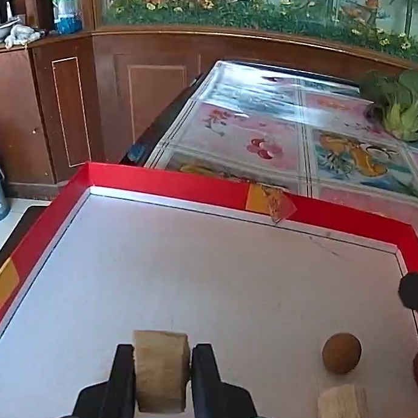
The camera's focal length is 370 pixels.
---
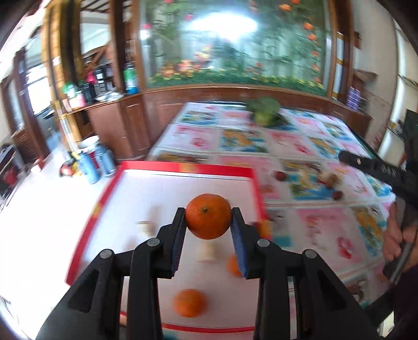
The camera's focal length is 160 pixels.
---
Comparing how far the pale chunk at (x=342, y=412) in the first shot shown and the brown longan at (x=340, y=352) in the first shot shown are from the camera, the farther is the brown longan.
